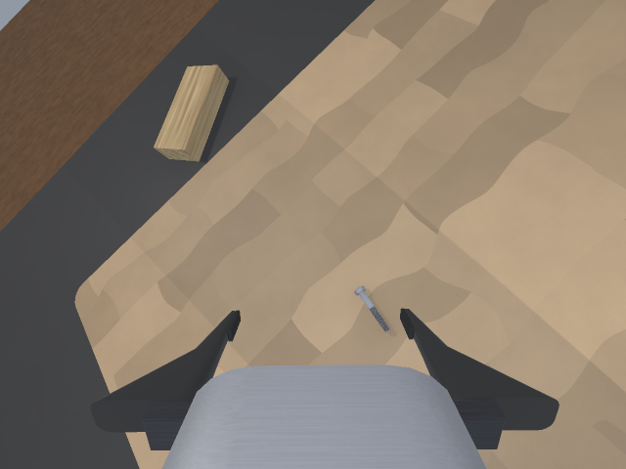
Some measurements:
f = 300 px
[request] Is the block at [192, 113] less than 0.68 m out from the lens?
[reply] Yes.
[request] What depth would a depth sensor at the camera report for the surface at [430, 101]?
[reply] Looks like 0.264 m.
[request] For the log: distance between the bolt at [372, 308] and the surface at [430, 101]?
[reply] Looks like 0.187 m.
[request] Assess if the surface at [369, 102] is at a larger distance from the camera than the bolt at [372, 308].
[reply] Yes.
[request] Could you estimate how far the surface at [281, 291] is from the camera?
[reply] About 0.253 m.
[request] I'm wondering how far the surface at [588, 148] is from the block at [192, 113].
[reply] Straight line: 0.347 m.
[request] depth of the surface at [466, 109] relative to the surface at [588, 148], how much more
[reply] The surface at [466, 109] is farther by 0.036 m.
